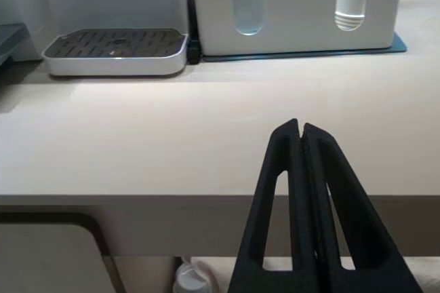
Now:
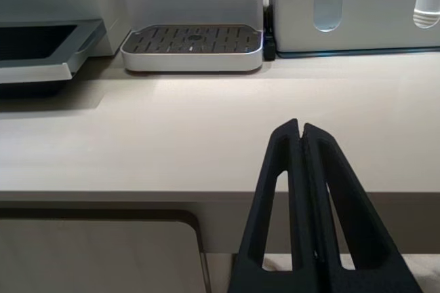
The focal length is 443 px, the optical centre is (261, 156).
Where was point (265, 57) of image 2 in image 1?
[188, 61]
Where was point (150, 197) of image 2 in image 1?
[41, 200]
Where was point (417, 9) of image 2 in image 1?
[338, 12]
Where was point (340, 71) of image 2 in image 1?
[261, 74]
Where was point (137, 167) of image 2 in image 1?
[34, 171]
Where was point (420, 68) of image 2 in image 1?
[341, 71]
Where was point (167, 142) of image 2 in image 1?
[70, 146]
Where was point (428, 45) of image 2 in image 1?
[354, 48]
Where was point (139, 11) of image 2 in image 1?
[65, 15]
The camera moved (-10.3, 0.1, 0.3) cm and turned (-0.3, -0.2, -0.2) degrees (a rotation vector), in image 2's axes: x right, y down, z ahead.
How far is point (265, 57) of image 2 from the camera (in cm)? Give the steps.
In image 1: (188, 61)
Lens distortion: small
Corrected for the turn = (188, 61) rotated by (0.3, 0.2, 0.2) degrees = (190, 58)
Shift in x = 190 - 265 = -75 px
Pixels from centre = 190 - 261 = -71 px
Depth = (focal length * move right - pixels from centre * move ahead) / shift = (443 * (-10.3) - (-71) * 0.3) / (-75) = (-4562.9 - (-21.3)) / (-75) = -4541.6 / (-75) = 60.6 cm
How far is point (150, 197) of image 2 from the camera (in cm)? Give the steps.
In image 1: (41, 200)
Lens distortion: small
Corrected for the turn = (41, 200) rotated by (0.3, 0.2, 0.2) degrees = (43, 197)
Shift in x = 43 - 150 = -107 px
Pixels from centre = 43 - 261 = -218 px
Depth = (focal length * move right - pixels from centre * move ahead) / shift = (443 * (-10.3) - (-218) * 0.3) / (-107) = (-4562.9 - (-65.4)) / (-107) = -4497.5 / (-107) = 42.0 cm
